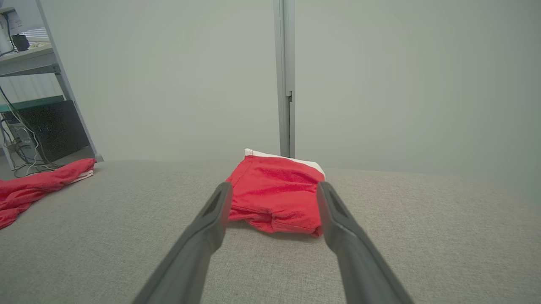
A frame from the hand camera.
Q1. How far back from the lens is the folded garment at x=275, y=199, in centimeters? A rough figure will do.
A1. Close to 28 centimeters.

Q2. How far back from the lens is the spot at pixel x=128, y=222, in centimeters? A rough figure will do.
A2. Close to 31 centimeters.

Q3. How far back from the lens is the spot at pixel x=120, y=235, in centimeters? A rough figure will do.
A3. Close to 29 centimeters.

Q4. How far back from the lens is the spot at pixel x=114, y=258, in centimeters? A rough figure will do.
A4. Close to 25 centimeters.

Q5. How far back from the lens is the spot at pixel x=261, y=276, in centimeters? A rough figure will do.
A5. Close to 22 centimeters.

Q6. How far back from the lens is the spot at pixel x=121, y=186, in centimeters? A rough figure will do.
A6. Close to 42 centimeters.

